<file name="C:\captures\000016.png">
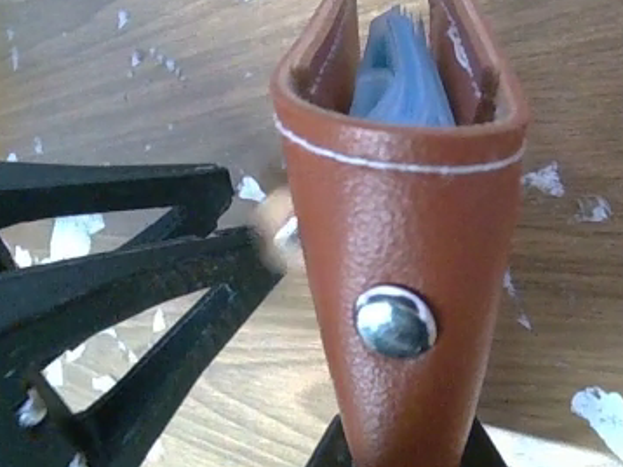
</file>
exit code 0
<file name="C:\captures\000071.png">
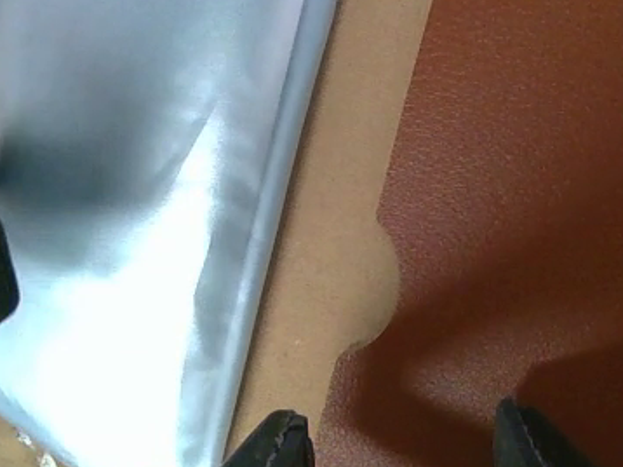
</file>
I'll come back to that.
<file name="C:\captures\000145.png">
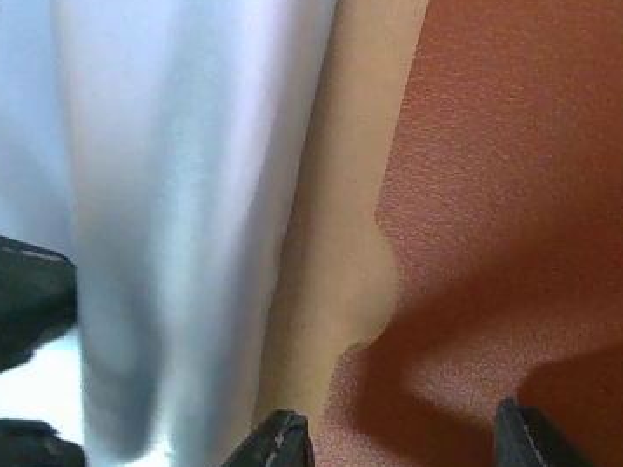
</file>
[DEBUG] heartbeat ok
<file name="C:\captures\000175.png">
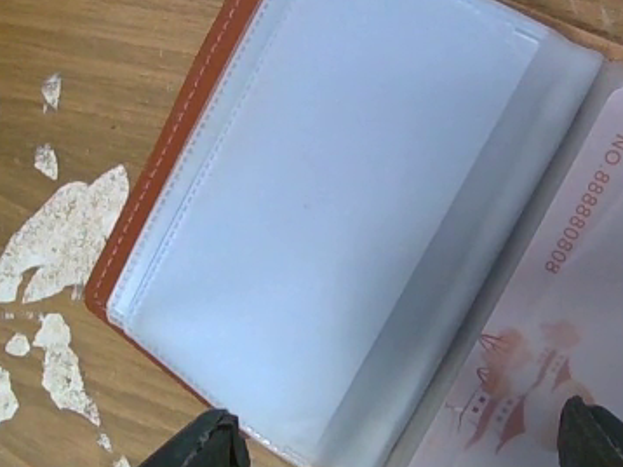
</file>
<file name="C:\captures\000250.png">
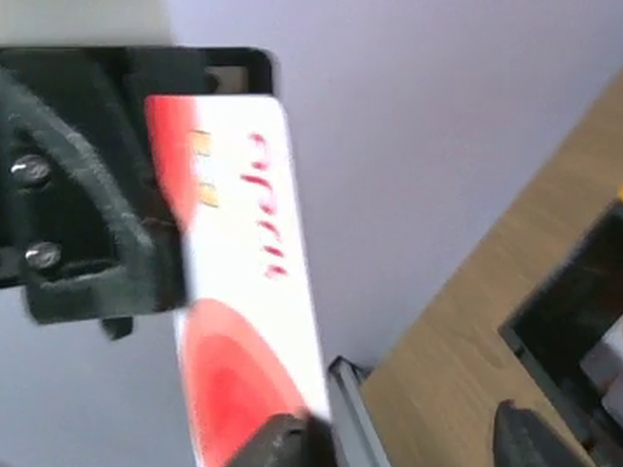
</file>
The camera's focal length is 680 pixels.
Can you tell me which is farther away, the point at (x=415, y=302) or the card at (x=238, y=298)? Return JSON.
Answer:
{"value": "point at (x=415, y=302)"}
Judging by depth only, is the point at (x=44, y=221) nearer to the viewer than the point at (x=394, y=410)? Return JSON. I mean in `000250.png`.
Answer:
{"value": true}
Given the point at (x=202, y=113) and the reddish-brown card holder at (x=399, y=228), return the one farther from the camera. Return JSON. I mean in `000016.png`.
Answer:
{"value": "point at (x=202, y=113)"}
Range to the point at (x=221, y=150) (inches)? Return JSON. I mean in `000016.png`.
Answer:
{"value_in": 8.1}
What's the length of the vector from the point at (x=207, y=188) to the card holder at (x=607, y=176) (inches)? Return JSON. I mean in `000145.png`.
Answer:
{"value_in": 2.2}
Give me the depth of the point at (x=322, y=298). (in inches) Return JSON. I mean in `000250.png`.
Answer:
{"value_in": 29.1}
